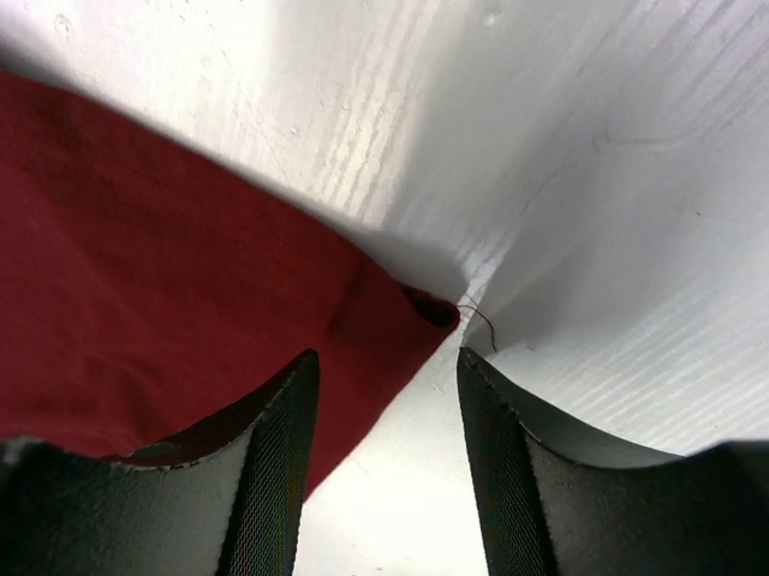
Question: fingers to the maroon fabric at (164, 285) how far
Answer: 0.084 m

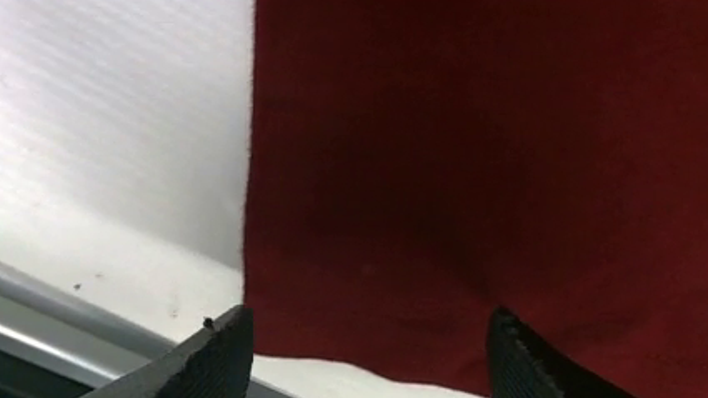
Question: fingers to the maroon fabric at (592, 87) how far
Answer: 0.075 m

